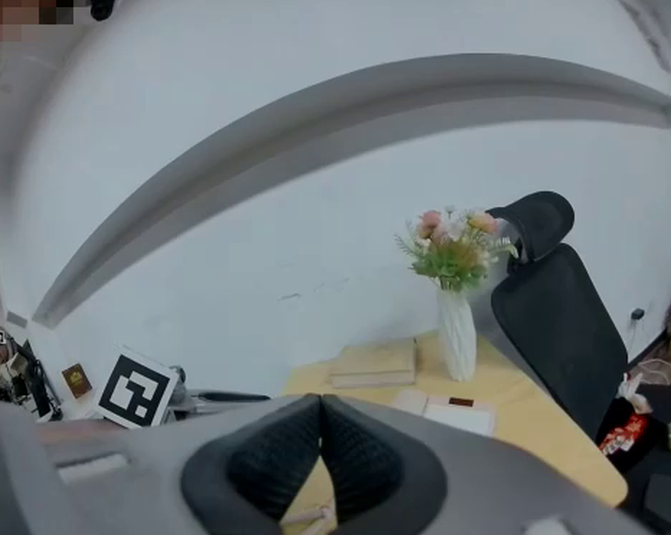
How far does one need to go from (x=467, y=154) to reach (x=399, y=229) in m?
0.334

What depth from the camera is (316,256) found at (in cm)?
68.1

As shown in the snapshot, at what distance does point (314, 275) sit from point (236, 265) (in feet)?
0.910

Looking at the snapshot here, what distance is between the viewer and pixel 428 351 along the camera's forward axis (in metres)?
0.568

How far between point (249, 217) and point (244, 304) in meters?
0.302

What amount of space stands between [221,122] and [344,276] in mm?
574

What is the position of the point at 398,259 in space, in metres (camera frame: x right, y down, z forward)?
(0.193, -0.026, 0.659)

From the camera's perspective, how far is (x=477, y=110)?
1.898 ft

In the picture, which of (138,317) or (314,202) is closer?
(314,202)

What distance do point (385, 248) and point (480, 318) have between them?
403 millimetres

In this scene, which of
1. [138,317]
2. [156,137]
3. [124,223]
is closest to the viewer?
[156,137]

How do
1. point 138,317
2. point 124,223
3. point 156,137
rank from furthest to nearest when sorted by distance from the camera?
point 138,317 → point 124,223 → point 156,137

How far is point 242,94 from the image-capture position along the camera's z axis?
48.0cm

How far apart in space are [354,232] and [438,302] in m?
0.339

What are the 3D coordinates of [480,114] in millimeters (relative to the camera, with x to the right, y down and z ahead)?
(481, -516, 579)

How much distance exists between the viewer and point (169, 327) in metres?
0.774

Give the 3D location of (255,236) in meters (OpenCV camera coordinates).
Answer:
(-0.264, -0.106, 0.691)

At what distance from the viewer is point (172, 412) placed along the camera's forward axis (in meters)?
0.137

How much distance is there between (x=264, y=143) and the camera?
64.8cm

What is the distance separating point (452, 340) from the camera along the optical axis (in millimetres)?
391

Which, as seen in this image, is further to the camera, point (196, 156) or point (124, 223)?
point (124, 223)

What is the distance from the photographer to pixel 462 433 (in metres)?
0.060

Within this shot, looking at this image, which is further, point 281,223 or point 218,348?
point 218,348
